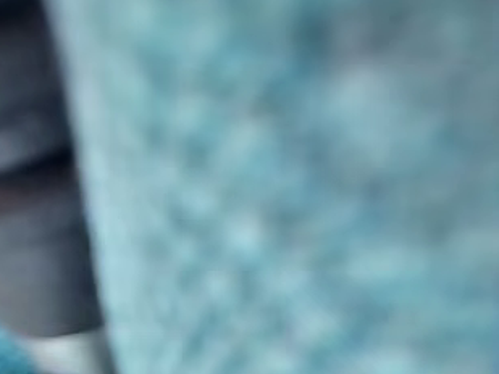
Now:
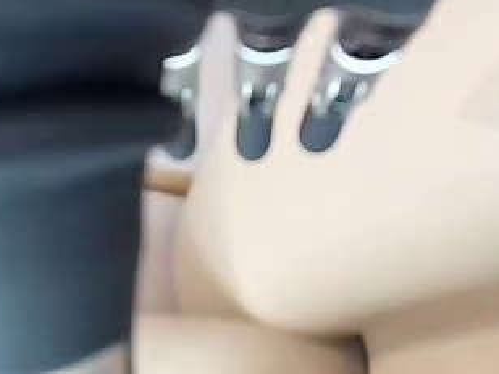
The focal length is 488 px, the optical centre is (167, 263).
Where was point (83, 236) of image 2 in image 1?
moved
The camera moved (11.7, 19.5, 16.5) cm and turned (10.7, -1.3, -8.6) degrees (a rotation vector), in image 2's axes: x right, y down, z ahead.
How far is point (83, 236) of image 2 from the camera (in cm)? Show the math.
Match in image 1: it moved, so can't triangulate
Depth: about 7.2 cm
